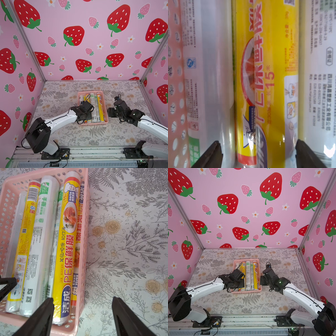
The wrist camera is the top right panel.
gripper lateral delta to the yellow roll at 265,78 (centimetres; count right as positive) = +0.4
jaw tips to the yellow roll at 265,78 forward along the gripper's pointing direction (centimetres) = 2.1
Image up/down needed from the gripper axis for the yellow roll at 265,78 = up
